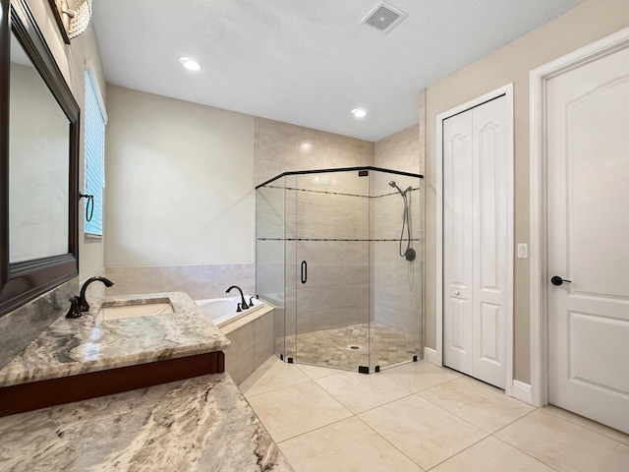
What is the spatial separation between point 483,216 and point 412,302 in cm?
113

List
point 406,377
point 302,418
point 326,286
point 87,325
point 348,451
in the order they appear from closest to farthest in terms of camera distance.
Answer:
1. point 87,325
2. point 348,451
3. point 302,418
4. point 406,377
5. point 326,286

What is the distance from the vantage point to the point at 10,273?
85 cm

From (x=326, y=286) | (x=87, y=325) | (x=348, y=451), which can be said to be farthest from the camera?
(x=326, y=286)

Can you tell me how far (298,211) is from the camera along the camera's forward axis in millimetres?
3402

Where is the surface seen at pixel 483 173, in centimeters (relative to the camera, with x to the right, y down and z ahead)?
(136, -50, 253)

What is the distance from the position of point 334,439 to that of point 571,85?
2.66 metres

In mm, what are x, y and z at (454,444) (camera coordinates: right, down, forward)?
(775, 1156, 1734)

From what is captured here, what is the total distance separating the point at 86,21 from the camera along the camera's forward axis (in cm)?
145

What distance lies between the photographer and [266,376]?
2633 millimetres

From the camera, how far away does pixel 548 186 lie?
2148 millimetres

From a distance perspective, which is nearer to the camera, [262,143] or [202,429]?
[202,429]

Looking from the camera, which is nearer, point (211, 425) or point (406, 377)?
point (211, 425)

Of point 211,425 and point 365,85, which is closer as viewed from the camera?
point 211,425

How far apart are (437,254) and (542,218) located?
87 centimetres

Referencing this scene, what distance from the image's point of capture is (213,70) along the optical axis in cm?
279

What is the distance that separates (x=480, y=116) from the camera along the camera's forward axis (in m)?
2.55

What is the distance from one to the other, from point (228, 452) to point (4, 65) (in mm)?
1093

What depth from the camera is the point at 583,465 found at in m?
1.58

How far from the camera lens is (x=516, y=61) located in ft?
7.55

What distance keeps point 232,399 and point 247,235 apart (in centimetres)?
297

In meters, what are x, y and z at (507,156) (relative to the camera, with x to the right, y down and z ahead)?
(1.44, -0.59, 2.34)

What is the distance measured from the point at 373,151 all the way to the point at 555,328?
333 centimetres
